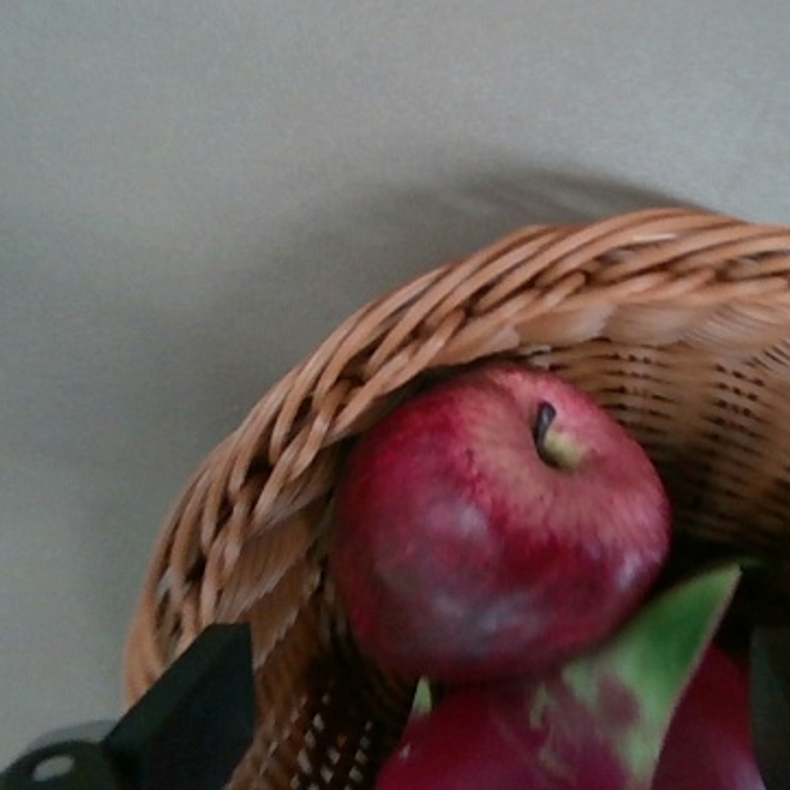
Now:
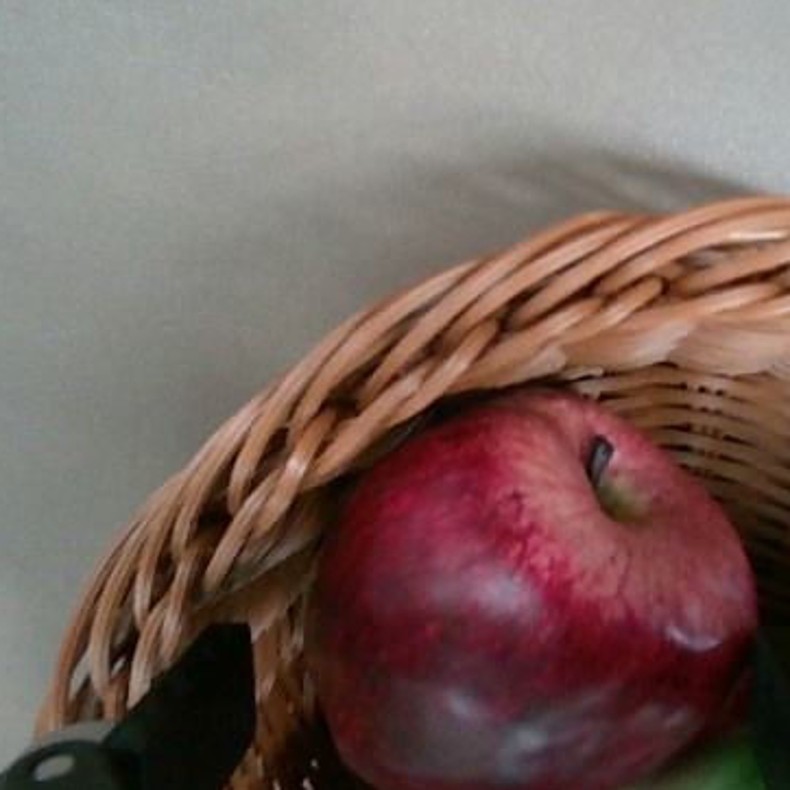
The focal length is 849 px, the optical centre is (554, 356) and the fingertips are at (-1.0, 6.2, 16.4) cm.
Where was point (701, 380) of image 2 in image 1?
[631, 351]
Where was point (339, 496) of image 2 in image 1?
[346, 452]
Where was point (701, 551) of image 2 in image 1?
[620, 489]
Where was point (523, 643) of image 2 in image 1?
[473, 557]
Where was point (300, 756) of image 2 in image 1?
[319, 676]
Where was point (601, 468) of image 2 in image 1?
[545, 427]
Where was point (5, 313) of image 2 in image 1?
[65, 322]
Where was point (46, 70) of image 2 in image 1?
[92, 125]
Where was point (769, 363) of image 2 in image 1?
[680, 334]
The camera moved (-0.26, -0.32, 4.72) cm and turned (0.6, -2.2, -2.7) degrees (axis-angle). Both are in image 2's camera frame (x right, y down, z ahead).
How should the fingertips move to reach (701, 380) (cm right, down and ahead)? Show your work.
Same point in image 1: (631, 351)
Lens distortion: small
Without the rotation = (631, 351) rotated by (-0.6, 2.2, 2.7) degrees = (664, 364)
Parallax in x = 664 - 701 = -37 px
Pixels from centre = 664 - 554 = 110 px
Depth = (focal length * move right - pixels from centre * move ahead) / parallax = (849 * (-0.26) - 110 * 4.72) / (-37) = (-220.74 - 519.2) / (-37) = -739.94 / (-37) = 20.0 cm
Right of the camera = (x - centre x) * depth / focal length = (701 - 554) * 20.0 / 849 = 3.5 cm
Down from the camera = (y - centre y) * depth / focal length = (380 - 356) * 20.0 / 849 = 0.6 cm
From the fingertips = (right, down, depth) - fingertips = (3.5, 0.6, 20.0) - (-1.0, 6.2, 16.4) = (4.5, -5.6, 3.6) cm
Is that point where the fingertips would close? no
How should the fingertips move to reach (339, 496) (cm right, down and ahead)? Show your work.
Same point in image 1: (346, 452)
Lens distortion: small
Without the rotation = (346, 452) rotated by (-0.6, 2.2, 2.7) degrees = (376, 451)
Parallax in y = 451 - 496 = -45 px
Pixels from centre = 451 - 356 = 95 px
Depth = (focal length * move down - pixels from centre * move ahead) / parallax = (849 * (-0.32) - 95 * 4.72) / (-45) = (-271.68 - 448.4) / (-45) = -720.08 / (-45) = 16.0 cm
Right of the camera = (x - centre x) * depth / focal length = (339 - 554) * 16.0 / 849 = -4.1 cm
Down from the camera = (y - centre y) * depth / focal length = (496 - 356) * 16.0 / 849 = 2.6 cm
From the fingertips = (right, down, depth) - fingertips = (-4.1, 2.6, 16.0) - (-1.0, 6.2, 16.4) = (-3.1, -3.6, -0.4) cm
Is that point where the fingertips would close? no
